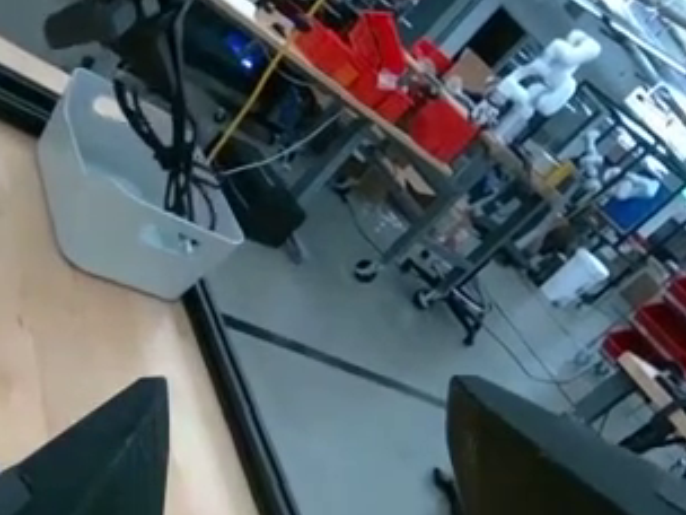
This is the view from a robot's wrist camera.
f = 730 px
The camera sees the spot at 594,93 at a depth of 537.3 cm.
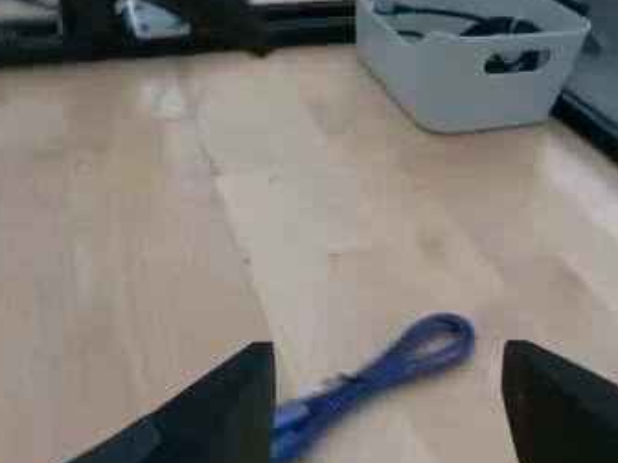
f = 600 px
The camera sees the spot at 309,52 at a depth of 59.4 cm.
